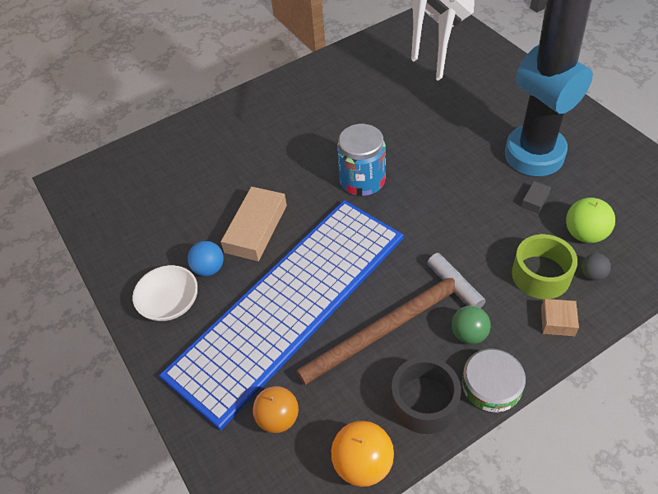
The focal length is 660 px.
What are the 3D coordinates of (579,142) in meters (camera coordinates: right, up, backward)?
(0.468, 0.194, -1.230)

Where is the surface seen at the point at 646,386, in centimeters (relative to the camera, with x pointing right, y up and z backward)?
(79.8, -35.0, -165.4)

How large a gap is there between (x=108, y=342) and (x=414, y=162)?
1.073 m

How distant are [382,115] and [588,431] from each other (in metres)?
0.924

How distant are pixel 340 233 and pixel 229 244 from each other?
18.8 centimetres

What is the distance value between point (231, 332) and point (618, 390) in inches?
43.67

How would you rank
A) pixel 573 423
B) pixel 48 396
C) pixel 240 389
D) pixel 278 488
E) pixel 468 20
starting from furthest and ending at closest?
pixel 48 396
pixel 573 423
pixel 468 20
pixel 240 389
pixel 278 488

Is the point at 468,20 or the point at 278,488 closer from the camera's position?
the point at 278,488

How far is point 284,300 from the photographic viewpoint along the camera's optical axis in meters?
1.039

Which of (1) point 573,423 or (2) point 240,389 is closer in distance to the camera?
(2) point 240,389

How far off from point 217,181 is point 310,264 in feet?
0.916

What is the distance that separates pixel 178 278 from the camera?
1.088 meters

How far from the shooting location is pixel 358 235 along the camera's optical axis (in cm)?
110.9

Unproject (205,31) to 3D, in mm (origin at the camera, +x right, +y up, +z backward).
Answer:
(-510, 887, -2716)

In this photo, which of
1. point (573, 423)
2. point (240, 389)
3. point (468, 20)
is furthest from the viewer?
point (573, 423)

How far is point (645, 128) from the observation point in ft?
7.244

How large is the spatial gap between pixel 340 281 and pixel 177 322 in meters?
0.269

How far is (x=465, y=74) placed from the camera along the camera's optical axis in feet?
4.502

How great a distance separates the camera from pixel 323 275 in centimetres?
106.4

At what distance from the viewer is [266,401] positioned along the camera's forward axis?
0.894m

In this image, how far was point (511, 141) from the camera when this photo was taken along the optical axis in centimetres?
119.6

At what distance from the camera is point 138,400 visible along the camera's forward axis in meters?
1.724
